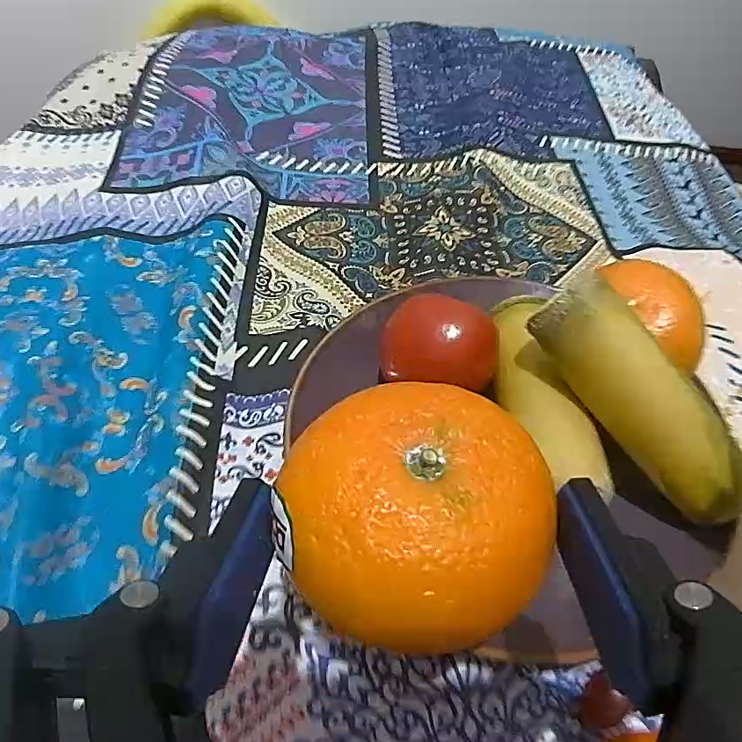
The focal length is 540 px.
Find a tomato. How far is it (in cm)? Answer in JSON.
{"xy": [439, 340], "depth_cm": 21.2}
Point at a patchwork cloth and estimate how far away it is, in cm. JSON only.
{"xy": [22, 354], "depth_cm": 20.6}
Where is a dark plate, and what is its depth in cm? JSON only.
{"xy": [329, 361], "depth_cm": 23.4}
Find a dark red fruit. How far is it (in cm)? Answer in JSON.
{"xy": [603, 701], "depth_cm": 15.0}
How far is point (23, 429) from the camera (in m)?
0.18
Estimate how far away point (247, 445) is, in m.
0.21
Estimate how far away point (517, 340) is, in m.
0.23
